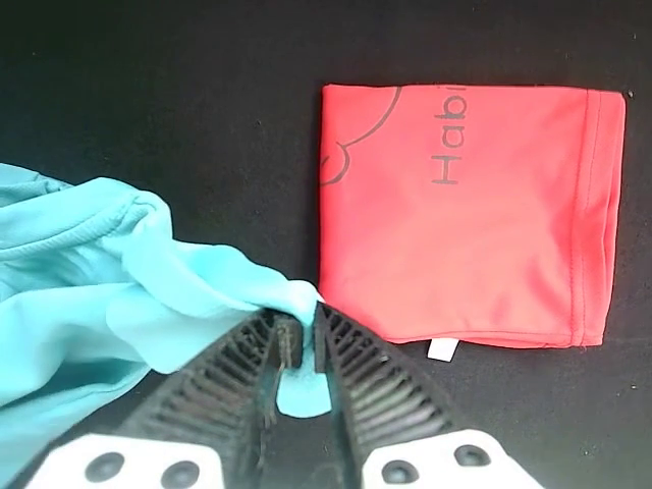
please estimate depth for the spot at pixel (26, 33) 0.268 m
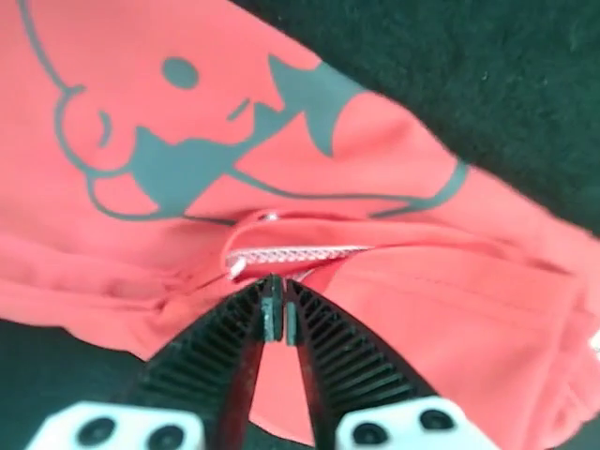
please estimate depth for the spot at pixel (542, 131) 0.140 m
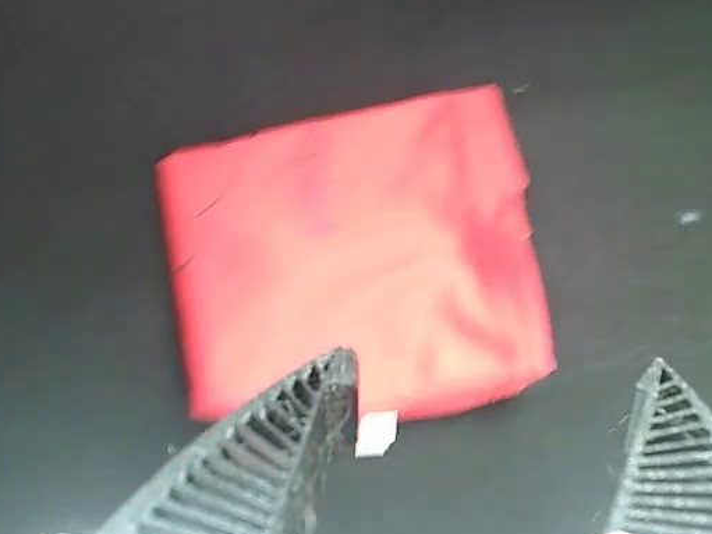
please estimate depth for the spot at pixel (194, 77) 0.337 m
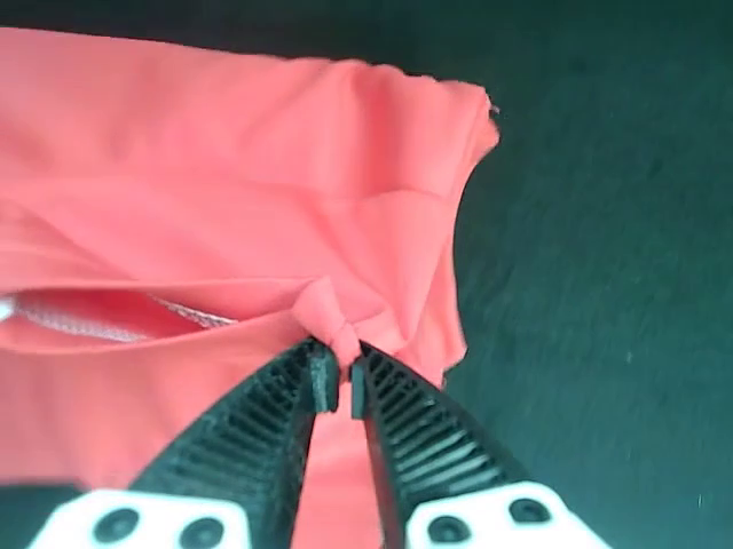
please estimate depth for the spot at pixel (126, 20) 0.216 m
